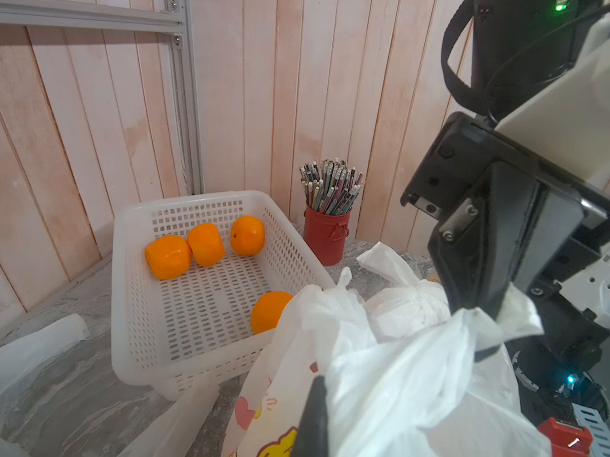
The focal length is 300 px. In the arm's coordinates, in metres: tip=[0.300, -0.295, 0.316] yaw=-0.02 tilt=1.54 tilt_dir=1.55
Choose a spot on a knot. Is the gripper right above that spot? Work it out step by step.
Knot: at (408, 312)
Where the gripper would land: (335, 388)
Error right in the image: about 0.089 m
Error up in the image: about 0.173 m
Image right, in the arm's axes = (cos(yaw), sin(yaw)) = (cos(-0.02), sin(-0.02)) = (1.000, -0.020)
Image up, in the arm's axes = (-sin(yaw), cos(yaw)) = (0.020, 1.000)
Move = error right * image right + error up * image up = 0.089 * (1.000, -0.020) + 0.173 * (0.020, 1.000) = (0.092, 0.171) m
Target = tip + move = (0.300, -0.295) + (0.092, 0.171) = (0.392, -0.124) m
Distance to move = sqrt(0.092^2 + 0.171^2) = 0.194 m
Lined up (within 0.02 m)? 0.194 >= 0.02, so no
